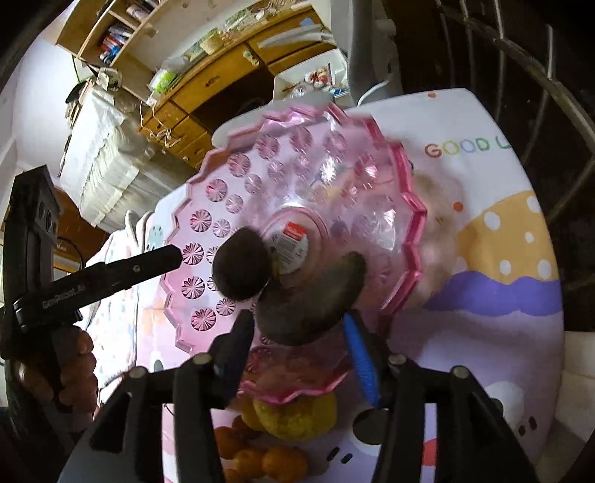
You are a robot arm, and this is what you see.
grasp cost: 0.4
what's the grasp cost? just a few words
it's 0.4
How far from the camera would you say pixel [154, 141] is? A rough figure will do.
103 centimetres
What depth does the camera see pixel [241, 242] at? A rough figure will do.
20 centimetres
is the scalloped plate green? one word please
no
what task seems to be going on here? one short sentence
someone seems to be using a hand-held gripper to move items on or around a pink plate.
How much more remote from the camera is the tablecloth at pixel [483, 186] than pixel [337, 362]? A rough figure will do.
3 centimetres
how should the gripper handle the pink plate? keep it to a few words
gently, keeping it level
